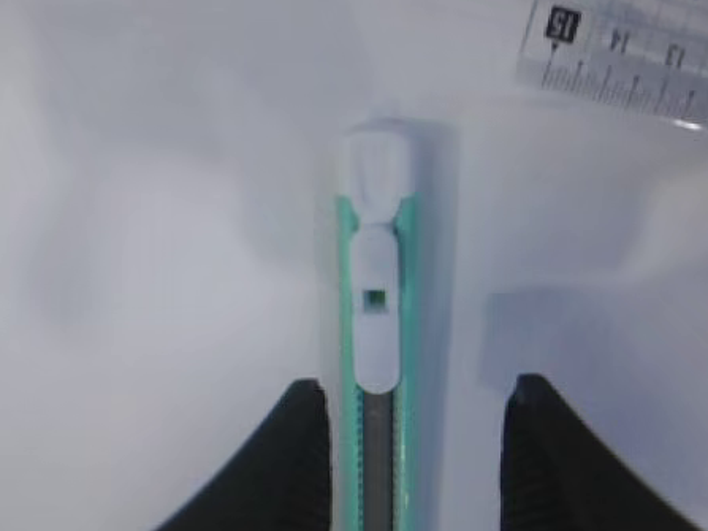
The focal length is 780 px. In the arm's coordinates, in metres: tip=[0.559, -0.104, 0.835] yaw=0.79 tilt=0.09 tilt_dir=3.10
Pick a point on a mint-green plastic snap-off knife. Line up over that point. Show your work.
Mint-green plastic snap-off knife: at (377, 211)
Spot straight below the gripper: (417, 312)
Offset right in the picture ≈ -0.007 m
Offset up in the picture ≈ 0.020 m
Picture right, in the arm's axes = (cos(yaw), sin(yaw)) = (cos(0.79), sin(0.79)) = (0.704, 0.710)
Picture up, in the arm's axes = (-sin(yaw), cos(yaw)) = (-0.710, 0.704)
Move = offset right · picture right + offset up · picture up = -0.007 · (0.704, 0.710) + 0.020 · (-0.710, 0.704) = (-0.019, 0.009) m
Target = tip + move = (0.559, -0.104) + (-0.019, 0.009) = (0.540, -0.095) m
Distance to move = √((-0.019)² + 0.009²) = 0.021 m
Lined up already (within 0.02 m)? 0.021 ≥ 0.02, so no
